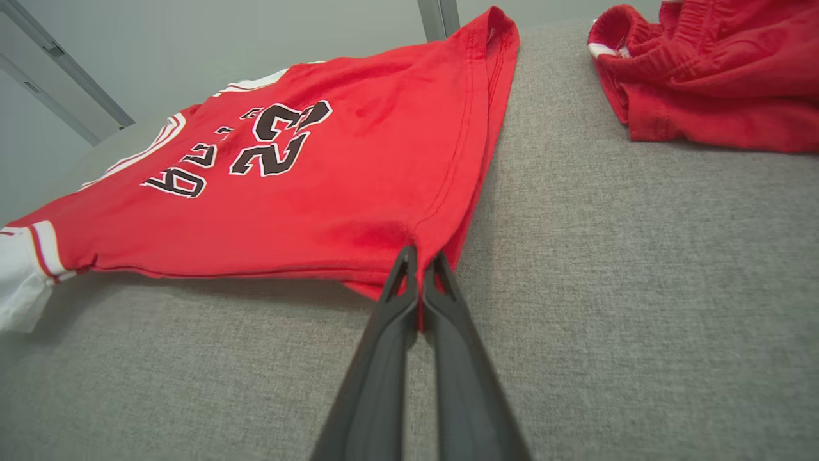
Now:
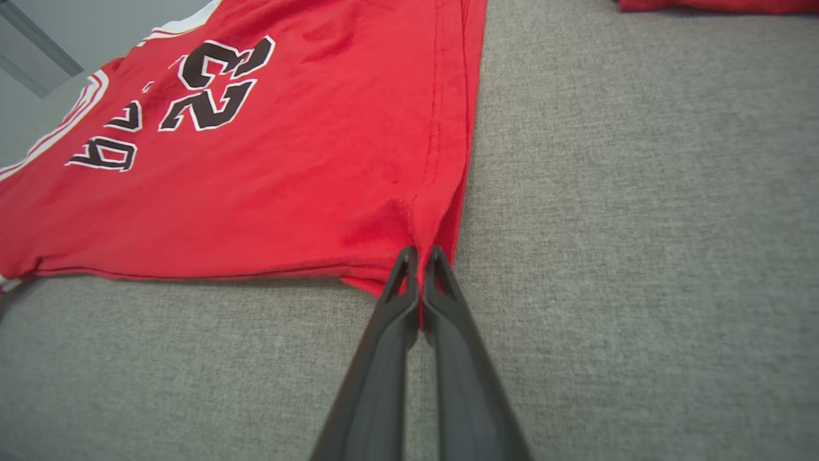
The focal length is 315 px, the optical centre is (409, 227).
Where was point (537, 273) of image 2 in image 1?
[545, 427]
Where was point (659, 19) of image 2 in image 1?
[668, 152]
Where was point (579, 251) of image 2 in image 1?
[585, 408]
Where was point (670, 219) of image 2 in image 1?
[674, 382]
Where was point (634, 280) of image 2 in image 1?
[637, 445]
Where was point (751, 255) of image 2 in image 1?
[749, 428]
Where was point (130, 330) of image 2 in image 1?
[161, 430]
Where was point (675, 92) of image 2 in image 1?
[682, 239]
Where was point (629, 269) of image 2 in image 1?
[632, 433]
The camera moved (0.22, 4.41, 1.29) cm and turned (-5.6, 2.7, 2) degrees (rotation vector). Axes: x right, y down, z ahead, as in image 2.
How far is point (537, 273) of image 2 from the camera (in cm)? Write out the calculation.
In image 1: (545, 427)
Lens distortion: small
Corrected for the turn = (545, 427) rotated by (5.6, -2.7, -2) degrees = (527, 379)
Parallax in y = 379 − 273 = 106 px
Pixels from centre = 379 − 227 = 152 px
Depth = (focal length × move down − pixels from centre × move ahead) / parallax = (315 × 4.41 − 152 × 1.29) / 106 = (1389.15 − 196.08) / 106 = 1193.07 / 106 = 11.3 cm
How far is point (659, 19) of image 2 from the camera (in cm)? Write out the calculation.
In image 1: (668, 152)
Lens distortion: too large to triangulate
Estimated depth ≈ 15.1 cm
